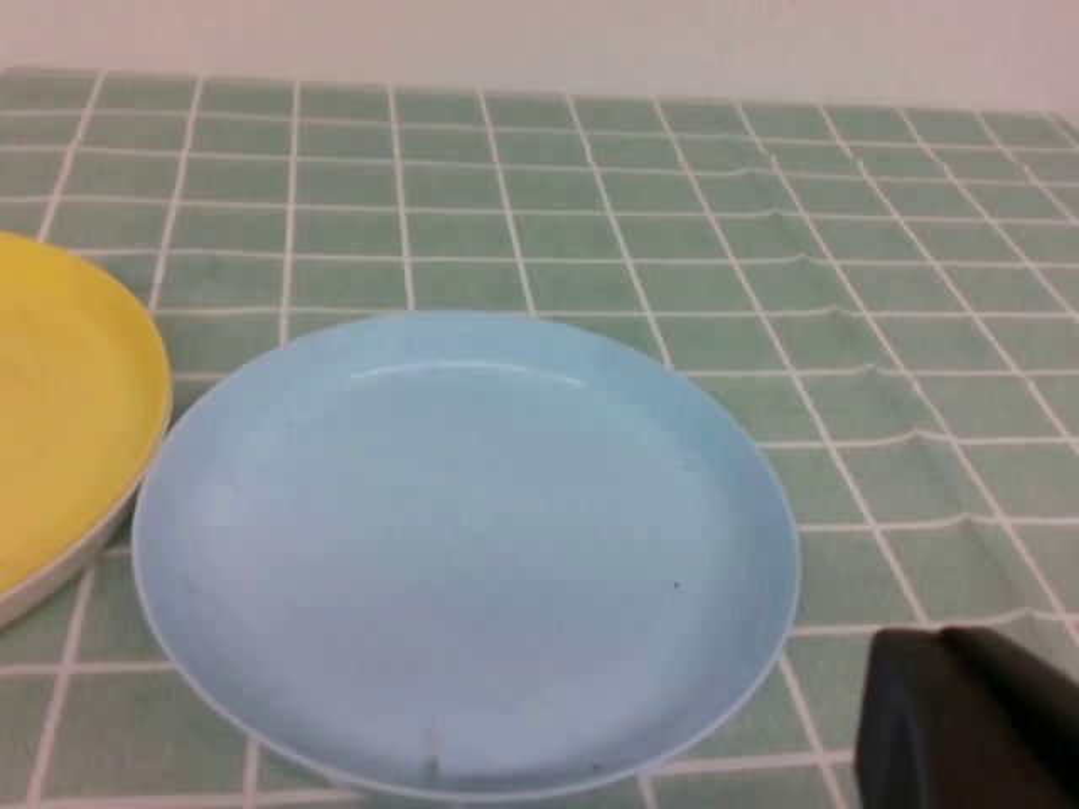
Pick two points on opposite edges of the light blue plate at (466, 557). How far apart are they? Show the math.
Actual size ~ 18.3 cm
Edge pixels: (135, 557), (798, 557)
Size in pixels = 798 - 135 = 663 px
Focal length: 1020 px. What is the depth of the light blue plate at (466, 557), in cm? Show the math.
Depth = focal length * actual size / size in pixels = 1020 * 18.3 / 663 = 28.2 cm
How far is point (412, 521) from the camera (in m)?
0.31
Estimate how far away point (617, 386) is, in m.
0.36
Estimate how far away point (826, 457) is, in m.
0.36
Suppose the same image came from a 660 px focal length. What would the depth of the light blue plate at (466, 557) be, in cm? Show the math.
Depth = focal length * actual size / size in pixels = 660 * 18.3 / 663 = 18.2 cm
